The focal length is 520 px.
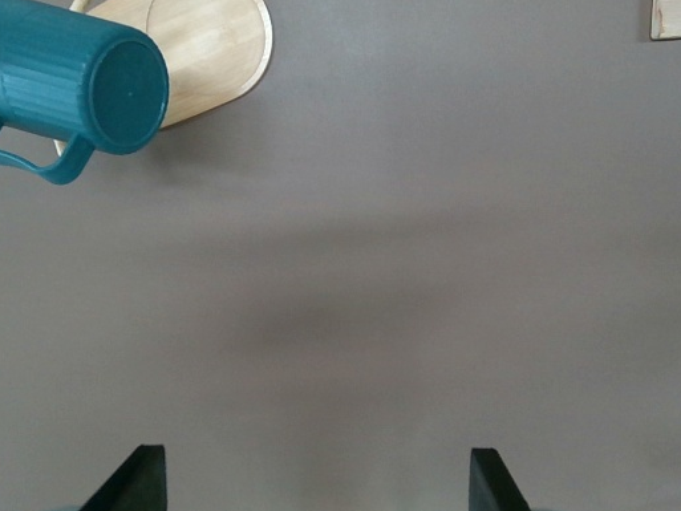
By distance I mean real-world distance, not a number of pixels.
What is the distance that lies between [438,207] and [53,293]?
0.460 metres

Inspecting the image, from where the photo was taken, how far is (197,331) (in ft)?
2.042

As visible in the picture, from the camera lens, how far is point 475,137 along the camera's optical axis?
1.864ft

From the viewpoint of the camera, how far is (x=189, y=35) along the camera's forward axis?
0.527 meters

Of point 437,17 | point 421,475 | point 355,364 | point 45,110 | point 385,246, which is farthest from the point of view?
point 421,475

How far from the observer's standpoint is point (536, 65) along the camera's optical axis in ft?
1.801

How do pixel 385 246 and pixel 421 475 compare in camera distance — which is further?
pixel 421 475

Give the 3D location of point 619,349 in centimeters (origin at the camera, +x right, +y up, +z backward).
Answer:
(35.4, -12.0, -63.9)

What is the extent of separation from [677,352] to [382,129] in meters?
0.473

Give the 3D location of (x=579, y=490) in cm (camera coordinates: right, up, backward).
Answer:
(33.0, -32.5, -69.4)

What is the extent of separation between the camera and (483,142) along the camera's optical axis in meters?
0.570

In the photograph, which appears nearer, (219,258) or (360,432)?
(219,258)

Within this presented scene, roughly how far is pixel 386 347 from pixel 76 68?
1.498 ft

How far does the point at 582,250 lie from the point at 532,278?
6.6cm

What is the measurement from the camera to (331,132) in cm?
56.4

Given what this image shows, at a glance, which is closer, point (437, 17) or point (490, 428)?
point (437, 17)

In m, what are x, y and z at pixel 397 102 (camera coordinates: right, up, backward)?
(0.062, 0.165, -0.557)

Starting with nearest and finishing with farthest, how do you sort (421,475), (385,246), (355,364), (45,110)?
(45,110) < (385,246) < (355,364) < (421,475)

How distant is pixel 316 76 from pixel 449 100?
14.6 cm

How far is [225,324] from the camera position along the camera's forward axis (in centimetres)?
62.1

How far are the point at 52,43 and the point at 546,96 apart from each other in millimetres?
473

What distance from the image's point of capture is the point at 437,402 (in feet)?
2.146

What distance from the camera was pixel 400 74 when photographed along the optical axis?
0.550m
